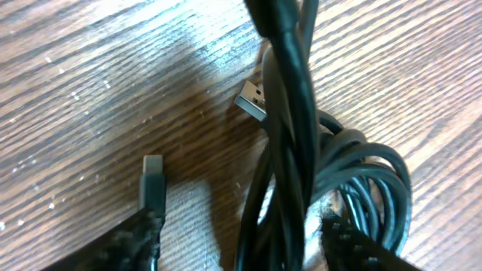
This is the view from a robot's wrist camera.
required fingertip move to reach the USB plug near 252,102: 0.2 inches right, then 1.6 inches up, then 1.1 inches forward.
